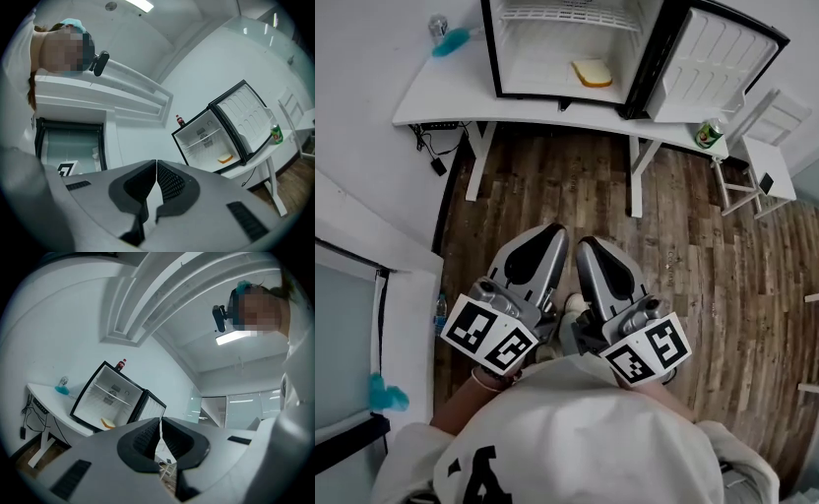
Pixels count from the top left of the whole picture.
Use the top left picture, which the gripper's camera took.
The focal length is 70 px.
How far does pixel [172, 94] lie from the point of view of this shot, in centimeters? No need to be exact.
133
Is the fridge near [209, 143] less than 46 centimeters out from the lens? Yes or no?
No
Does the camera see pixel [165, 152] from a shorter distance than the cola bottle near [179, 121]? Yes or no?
No
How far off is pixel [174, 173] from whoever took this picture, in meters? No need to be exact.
0.07
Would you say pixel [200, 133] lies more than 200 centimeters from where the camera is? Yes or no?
No
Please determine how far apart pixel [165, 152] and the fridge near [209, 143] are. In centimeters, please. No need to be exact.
66
